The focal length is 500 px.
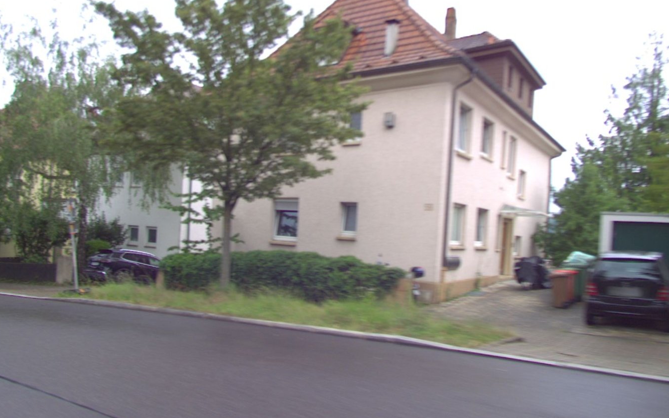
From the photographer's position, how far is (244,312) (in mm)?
9697

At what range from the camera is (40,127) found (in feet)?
61.4

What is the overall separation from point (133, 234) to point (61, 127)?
10.5m

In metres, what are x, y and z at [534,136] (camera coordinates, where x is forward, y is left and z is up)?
(21.31, -8.50, 2.99)

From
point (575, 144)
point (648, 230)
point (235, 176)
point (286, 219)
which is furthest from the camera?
point (575, 144)

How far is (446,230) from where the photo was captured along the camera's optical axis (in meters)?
14.3

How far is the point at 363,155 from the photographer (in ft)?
51.3

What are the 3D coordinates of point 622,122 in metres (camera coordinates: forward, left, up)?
(28.76, -16.46, 4.78)

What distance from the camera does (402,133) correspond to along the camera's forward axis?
14.8 m

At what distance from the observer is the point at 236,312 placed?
9781 mm

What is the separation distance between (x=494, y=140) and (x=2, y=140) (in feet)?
64.2

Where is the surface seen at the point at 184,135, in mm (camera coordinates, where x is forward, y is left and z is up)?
(10640, 3177, 1513)

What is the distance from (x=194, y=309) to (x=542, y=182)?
61.8 ft

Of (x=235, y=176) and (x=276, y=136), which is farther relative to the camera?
(x=235, y=176)

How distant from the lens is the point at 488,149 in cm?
1767

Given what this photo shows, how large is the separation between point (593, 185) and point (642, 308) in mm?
13554

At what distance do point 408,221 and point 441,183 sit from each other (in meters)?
1.46

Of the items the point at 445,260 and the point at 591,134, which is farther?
the point at 591,134

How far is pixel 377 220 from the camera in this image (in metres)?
15.1

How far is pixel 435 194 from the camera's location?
46.3 ft

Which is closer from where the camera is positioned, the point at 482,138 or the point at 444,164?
the point at 444,164

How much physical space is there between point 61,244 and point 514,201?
73.7 feet

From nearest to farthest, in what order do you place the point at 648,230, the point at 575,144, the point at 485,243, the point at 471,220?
the point at 648,230 < the point at 471,220 < the point at 485,243 < the point at 575,144
